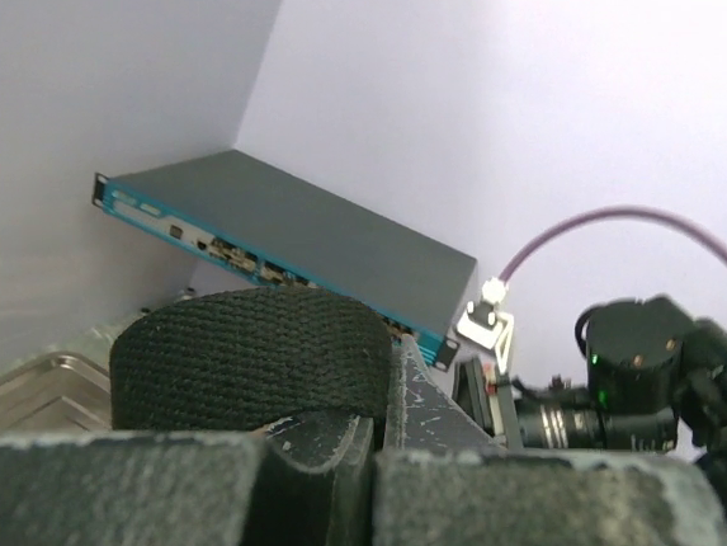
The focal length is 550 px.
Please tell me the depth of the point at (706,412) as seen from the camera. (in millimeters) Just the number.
329

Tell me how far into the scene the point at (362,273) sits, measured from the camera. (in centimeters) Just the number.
68.9

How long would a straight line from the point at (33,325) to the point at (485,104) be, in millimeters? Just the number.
704

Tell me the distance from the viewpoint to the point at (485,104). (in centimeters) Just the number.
79.7

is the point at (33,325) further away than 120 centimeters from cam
no

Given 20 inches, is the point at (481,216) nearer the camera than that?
no

